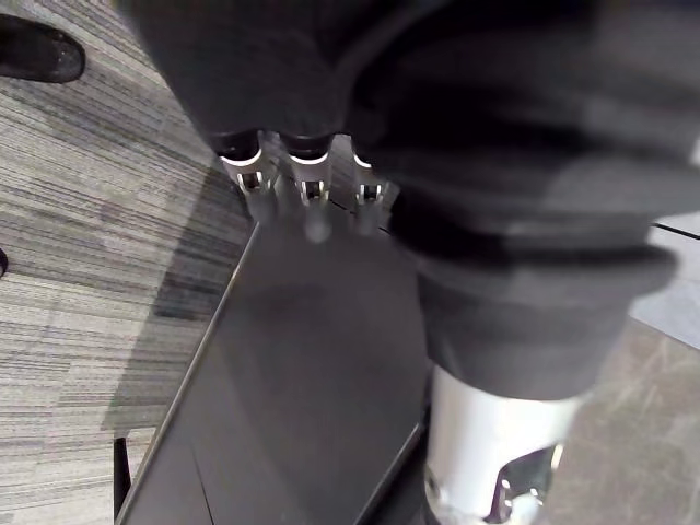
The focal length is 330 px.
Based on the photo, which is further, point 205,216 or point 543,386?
point 205,216

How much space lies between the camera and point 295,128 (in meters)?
0.08

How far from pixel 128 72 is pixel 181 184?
17.1 cm

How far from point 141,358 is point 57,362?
133mm

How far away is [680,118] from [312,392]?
0.29 metres

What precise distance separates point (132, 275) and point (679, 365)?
0.72m

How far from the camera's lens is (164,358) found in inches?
28.38

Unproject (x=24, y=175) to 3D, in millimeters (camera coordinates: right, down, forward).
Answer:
(-472, -138, 459)

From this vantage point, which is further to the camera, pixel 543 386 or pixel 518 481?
pixel 518 481

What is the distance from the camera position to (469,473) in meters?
0.09

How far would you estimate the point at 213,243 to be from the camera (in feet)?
2.18

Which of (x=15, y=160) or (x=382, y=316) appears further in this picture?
(x=15, y=160)

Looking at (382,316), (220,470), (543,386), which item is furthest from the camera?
(220,470)

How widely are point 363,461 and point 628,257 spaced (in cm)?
23.4

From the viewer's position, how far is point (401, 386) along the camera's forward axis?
0.23 meters

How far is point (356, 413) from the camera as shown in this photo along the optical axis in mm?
252

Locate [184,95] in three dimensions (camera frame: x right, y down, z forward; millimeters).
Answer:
(-40, -41, 76)

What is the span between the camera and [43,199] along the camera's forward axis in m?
0.48

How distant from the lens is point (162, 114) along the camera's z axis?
0.52 metres

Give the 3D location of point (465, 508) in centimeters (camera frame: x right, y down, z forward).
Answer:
(3.1, 6.9, 9.8)

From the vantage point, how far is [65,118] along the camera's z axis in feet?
1.50

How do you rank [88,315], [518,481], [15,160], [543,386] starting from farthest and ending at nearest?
1. [88,315]
2. [15,160]
3. [518,481]
4. [543,386]

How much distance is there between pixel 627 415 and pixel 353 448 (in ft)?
0.56
